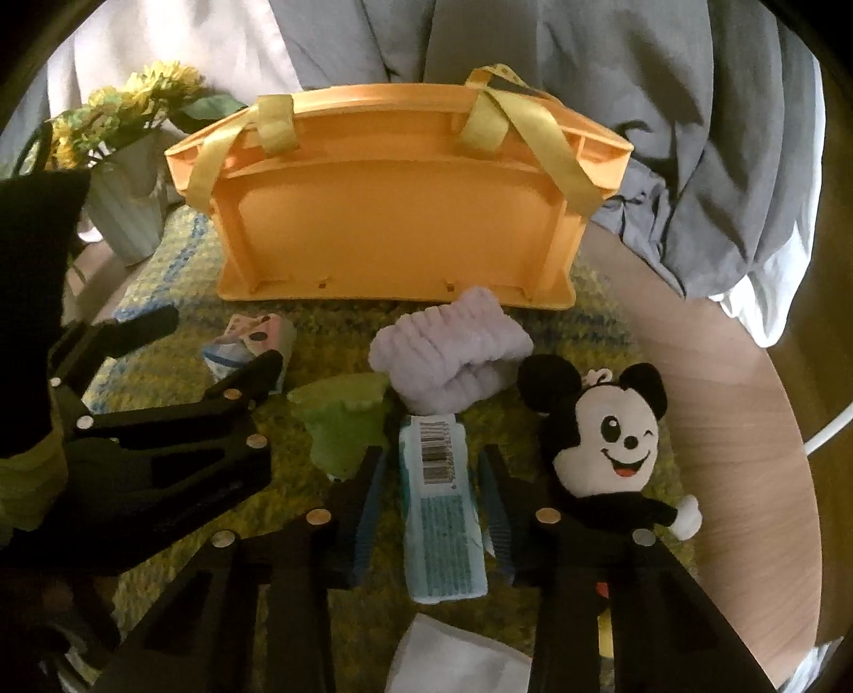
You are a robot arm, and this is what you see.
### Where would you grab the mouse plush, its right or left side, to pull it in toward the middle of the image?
left

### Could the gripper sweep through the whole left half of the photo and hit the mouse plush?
no

